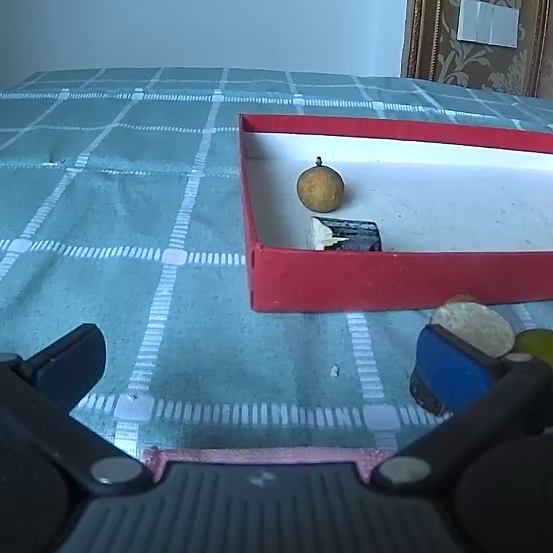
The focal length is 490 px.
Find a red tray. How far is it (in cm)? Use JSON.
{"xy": [474, 284], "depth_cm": 21.5}
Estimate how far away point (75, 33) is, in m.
0.795
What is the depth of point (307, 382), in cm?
18.3
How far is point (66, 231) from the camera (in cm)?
27.2
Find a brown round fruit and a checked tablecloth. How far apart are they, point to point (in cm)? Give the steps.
Brown round fruit: at (321, 188), depth ≈ 29.0 cm
Checked tablecloth: at (12, 201), depth ≈ 29.9 cm
Gap in the image plane ≈ 20.1 cm
Depth gap = 29.9 - 29.0 = 0.9 cm
Straight-line distance = √(gap in the image plane² + depth gap²) = √(20.1² + 0.9²) = 20.1 cm
